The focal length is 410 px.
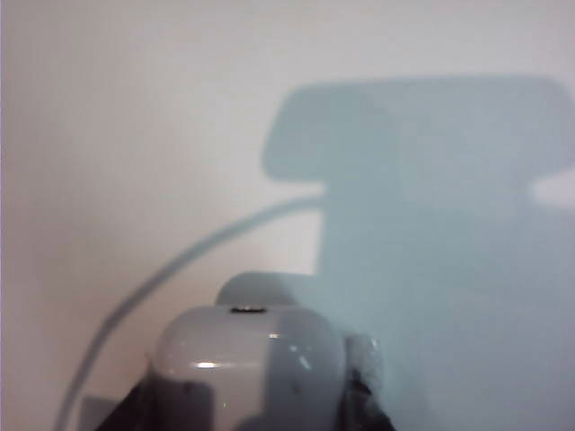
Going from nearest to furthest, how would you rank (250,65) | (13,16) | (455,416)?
1. (455,416)
2. (250,65)
3. (13,16)

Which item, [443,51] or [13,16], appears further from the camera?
[13,16]

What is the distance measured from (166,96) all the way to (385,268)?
86mm

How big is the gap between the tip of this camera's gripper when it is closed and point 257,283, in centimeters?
2.8

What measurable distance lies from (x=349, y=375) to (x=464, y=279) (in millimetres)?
38

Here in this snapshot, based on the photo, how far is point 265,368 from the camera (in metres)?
0.083

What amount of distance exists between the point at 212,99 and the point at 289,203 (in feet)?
0.136

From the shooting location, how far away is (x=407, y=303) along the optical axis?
10.7cm

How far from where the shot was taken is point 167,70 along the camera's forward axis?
0.432 feet

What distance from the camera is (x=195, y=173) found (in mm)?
126

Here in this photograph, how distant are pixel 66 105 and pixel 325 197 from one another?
0.096 metres

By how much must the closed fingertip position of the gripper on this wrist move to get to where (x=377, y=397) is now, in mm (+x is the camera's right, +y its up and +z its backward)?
(31, -10, -9)

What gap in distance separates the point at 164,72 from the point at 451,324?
0.371 ft

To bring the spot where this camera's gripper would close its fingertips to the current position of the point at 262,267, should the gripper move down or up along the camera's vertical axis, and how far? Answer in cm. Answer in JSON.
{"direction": "up", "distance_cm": 2.2}

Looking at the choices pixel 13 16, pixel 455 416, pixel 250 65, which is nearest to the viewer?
pixel 455 416

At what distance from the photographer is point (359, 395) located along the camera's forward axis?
0.086 meters

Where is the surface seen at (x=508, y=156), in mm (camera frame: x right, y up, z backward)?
(54, 15, -104)

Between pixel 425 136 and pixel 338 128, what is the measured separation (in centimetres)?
2.4

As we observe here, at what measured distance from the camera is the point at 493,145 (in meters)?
0.105

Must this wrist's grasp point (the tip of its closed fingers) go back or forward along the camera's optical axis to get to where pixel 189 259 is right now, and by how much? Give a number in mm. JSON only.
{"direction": "forward", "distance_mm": 28}

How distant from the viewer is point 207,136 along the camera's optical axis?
0.413ft

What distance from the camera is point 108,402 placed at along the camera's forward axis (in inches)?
4.96

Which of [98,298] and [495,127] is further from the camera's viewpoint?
[98,298]

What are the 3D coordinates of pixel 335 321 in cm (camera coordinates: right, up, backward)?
(1.2, -2.9, -11.1)

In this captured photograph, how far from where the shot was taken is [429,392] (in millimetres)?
104

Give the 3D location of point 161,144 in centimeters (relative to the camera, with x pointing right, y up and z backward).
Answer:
(-4.2, 2.2, -13.0)

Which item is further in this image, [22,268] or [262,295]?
[22,268]
